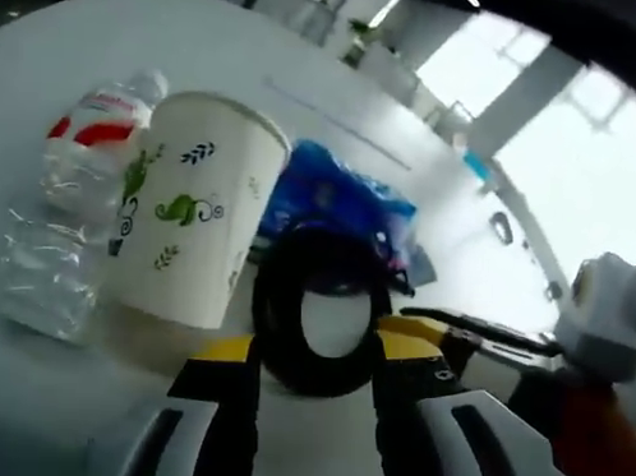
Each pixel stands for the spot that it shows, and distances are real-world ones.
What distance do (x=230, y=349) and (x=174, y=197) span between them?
2.42 inches

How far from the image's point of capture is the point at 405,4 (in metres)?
3.696

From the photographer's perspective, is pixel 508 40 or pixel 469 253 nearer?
pixel 469 253

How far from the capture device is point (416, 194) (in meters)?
0.416

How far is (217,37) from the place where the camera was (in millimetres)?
345

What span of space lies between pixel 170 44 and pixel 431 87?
397.3 centimetres

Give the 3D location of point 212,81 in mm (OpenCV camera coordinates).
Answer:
(-120, -178, 255)

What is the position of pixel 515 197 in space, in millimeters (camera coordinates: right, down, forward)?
(1792, -338, 1965)

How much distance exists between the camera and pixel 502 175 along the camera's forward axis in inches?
83.50

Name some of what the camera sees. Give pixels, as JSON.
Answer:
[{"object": "black cable coil", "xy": [280, 304]}]

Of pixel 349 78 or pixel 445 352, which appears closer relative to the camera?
pixel 445 352

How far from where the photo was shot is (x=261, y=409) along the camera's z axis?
116mm

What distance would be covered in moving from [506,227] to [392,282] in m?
0.841

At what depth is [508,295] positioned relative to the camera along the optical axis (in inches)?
18.68

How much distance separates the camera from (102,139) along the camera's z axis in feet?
0.263

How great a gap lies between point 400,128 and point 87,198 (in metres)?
0.693

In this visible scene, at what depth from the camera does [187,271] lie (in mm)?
79

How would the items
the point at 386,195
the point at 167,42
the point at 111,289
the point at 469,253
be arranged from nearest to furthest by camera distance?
the point at 111,289 → the point at 386,195 → the point at 167,42 → the point at 469,253
